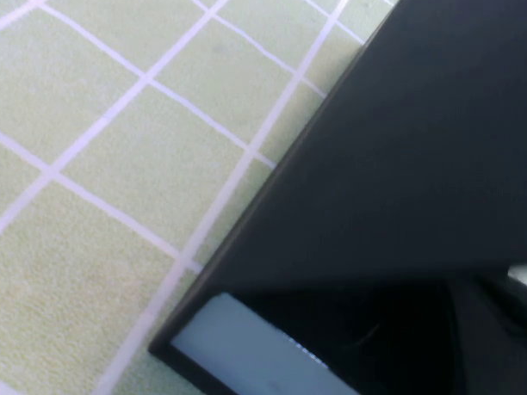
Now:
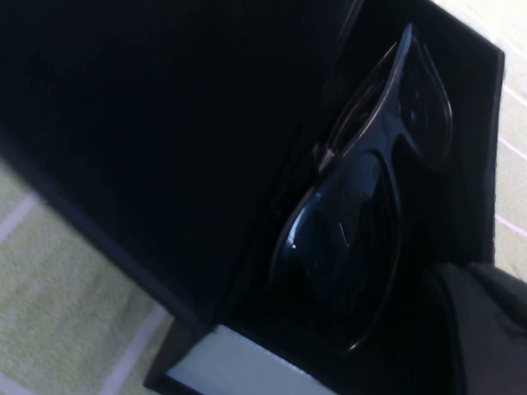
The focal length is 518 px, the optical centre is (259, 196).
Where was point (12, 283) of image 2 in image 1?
[2, 285]
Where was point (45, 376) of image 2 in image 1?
[36, 378]
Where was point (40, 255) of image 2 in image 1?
[30, 256]
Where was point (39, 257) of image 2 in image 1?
[29, 258]
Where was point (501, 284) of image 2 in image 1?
on the gripper
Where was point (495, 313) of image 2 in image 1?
on the gripper
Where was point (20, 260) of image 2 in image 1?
[10, 261]
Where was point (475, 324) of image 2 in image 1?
on the gripper
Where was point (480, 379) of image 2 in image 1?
on the gripper
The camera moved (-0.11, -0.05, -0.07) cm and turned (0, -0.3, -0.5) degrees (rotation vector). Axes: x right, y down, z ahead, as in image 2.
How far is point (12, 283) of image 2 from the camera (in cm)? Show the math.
Match in image 1: (2, 285)
Lens distortion: small
Without the rotation = (2, 285) rotated by (0, 0.3, 0.5) degrees = (5, 283)
Disparity in x = 5 - 12 = -7 px, too small to triangulate
Depth by eye ≈ 11.2 cm
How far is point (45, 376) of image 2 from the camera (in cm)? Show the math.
Match in image 1: (36, 378)
Lens distortion: small
Without the rotation = (36, 378) rotated by (0, 0.3, 0.5) degrees = (38, 376)
Disparity in x = 38 - 45 = -7 px, too small to triangulate
Depth by eye ≈ 10.6 cm
